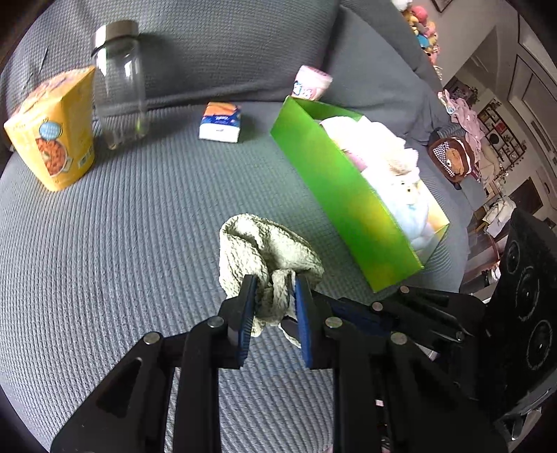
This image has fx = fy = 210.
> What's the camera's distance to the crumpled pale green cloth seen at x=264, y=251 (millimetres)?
133 millimetres.
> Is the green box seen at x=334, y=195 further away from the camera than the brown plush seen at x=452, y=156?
No.
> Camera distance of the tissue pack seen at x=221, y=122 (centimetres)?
24.9 centimetres.
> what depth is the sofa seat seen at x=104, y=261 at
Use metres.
0.138 metres.
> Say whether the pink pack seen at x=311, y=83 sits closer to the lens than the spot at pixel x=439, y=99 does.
Yes.
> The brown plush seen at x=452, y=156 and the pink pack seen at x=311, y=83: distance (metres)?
1.094 metres.
